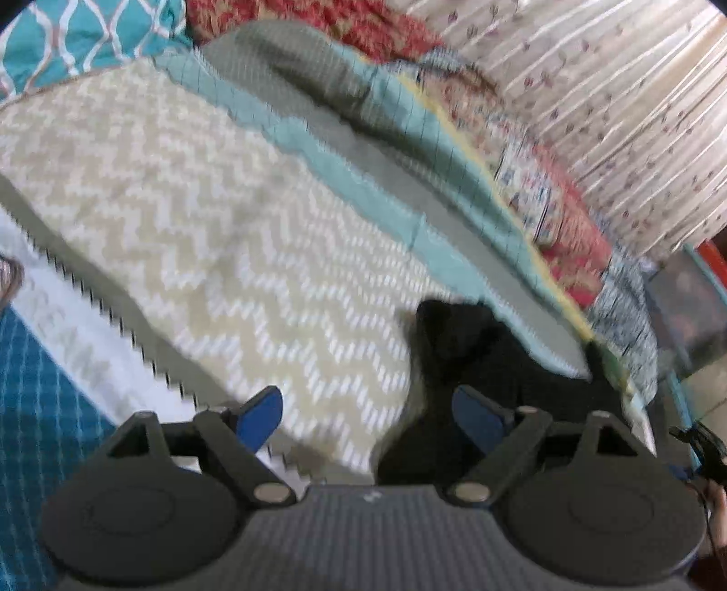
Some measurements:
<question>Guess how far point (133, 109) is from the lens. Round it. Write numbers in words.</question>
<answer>Twenty-three centimetres.</answer>
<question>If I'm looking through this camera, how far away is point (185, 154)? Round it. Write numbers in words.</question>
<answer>Twenty-five centimetres.</answer>
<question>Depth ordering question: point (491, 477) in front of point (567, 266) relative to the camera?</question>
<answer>Yes.</answer>
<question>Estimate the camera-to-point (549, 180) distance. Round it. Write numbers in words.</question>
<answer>Sixty centimetres.</answer>
